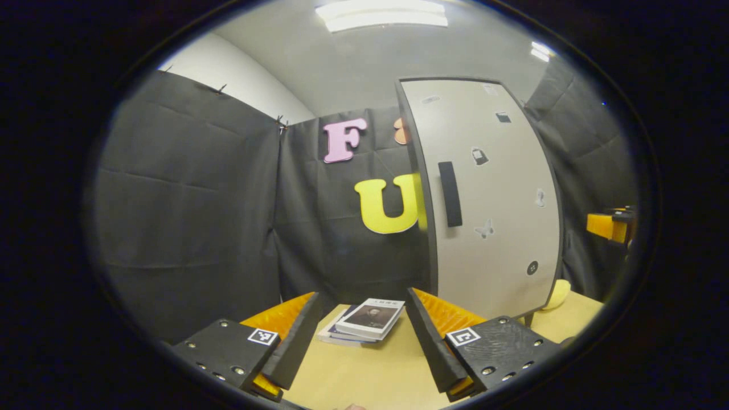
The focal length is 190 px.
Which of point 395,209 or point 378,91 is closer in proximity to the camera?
point 395,209

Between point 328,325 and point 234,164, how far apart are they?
101.6 centimetres

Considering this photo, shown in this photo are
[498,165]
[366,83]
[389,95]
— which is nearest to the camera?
[498,165]

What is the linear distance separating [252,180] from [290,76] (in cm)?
192.7

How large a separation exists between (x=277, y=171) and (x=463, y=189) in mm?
1103

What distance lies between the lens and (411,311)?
0.400 ft

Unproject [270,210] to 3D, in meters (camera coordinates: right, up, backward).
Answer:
(-0.568, -0.031, -1.008)

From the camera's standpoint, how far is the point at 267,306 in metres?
0.78

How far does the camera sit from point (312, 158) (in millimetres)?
1100

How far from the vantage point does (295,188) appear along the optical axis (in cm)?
105.3

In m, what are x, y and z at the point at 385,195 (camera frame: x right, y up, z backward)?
(0.122, 0.067, -0.975)

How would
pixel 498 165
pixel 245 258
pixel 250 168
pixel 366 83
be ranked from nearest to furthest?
pixel 498 165 < pixel 245 258 < pixel 250 168 < pixel 366 83

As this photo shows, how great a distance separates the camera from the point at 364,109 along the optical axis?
1.14m

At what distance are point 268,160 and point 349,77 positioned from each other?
1887 millimetres

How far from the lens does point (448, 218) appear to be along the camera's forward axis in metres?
0.34

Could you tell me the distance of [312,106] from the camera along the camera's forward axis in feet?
8.05

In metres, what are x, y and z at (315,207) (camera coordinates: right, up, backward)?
(-0.276, -0.011, -1.030)

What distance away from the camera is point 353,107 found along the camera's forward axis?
2611 mm

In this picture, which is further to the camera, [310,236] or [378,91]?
[378,91]

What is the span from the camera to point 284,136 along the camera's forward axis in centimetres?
114.6

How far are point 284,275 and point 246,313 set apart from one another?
38.3cm

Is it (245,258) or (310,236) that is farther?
(310,236)

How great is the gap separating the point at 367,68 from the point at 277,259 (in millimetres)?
2554
